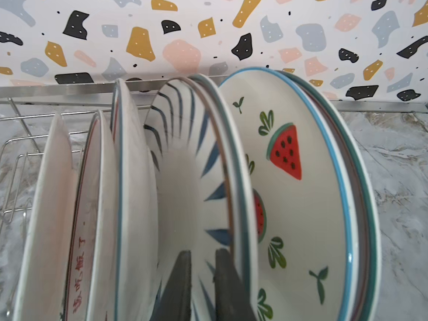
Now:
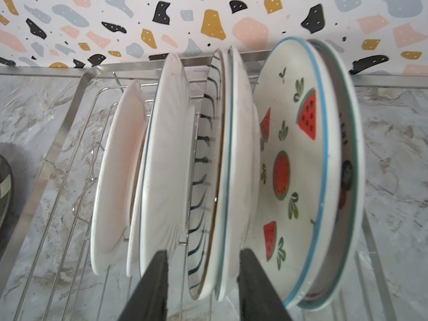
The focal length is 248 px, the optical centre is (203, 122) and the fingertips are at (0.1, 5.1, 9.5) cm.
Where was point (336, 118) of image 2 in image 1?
[341, 160]
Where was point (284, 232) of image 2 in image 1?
[265, 283]
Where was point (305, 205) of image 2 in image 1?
[295, 253]
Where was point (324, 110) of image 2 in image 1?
[332, 151]
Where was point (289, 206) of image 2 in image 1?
[269, 253]
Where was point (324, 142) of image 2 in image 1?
[340, 189]
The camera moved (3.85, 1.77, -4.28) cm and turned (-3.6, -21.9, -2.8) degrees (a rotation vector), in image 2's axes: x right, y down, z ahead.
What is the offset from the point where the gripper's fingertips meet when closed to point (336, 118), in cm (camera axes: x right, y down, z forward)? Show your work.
Same point in image 1: (341, 160)
Lens distortion: small
Without the rotation = (341, 160) rotated by (3.6, 21.9, 2.8) degrees = (503, 167)
Disparity in x = 503 - 336 = 167 px
Pixels from centre = 503 - 203 = 300 px
Depth = (focal length * move right - pixels from centre * move ahead) / disparity = (248 * 3.85 - 300 * (-4.28)) / 167 = (954.8 - (-1284)) / 167 = 2238.8 / 167 = 13.4 cm
Right of the camera = (x - centre x) * depth / focal length = (336 - 203) * 13.4 / 248 = 7.2 cm
Down from the camera = (y - centre y) * depth / focal length = (118 - 122) * 13.4 / 248 = -0.2 cm
From the fingertips = (right, down, depth) - fingertips = (7.2, -0.2, 13.4) - (0.1, 5.1, 9.5) = (7.1, -5.3, 3.9) cm
Is that point where the fingertips would close? no
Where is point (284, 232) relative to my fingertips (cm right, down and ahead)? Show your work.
Same point in image 1: (265, 283)
Lens distortion: small
Without the rotation = (265, 283) rotated by (3.6, 21.9, 2.8) degrees = (367, 294)
Disparity in x = 367 - 284 = 83 px
Pixels from centre = 367 - 203 = 164 px
Depth = (focal length * move right - pixels from centre * move ahead) / disparity = (248 * 3.85 - 164 * (-4.28)) / 83 = (954.8 - (-701.92)) / 83 = 1656.72 / 83 = 20.0 cm
Right of the camera ~ 6.5 cm
Down from the camera ~ 8.3 cm
From the fingertips = (right, down, depth) - fingertips = (6.5, 8.3, 20.0) - (0.1, 5.1, 9.5) = (6.4, 3.2, 10.5) cm
Is that point where the fingertips would close? no
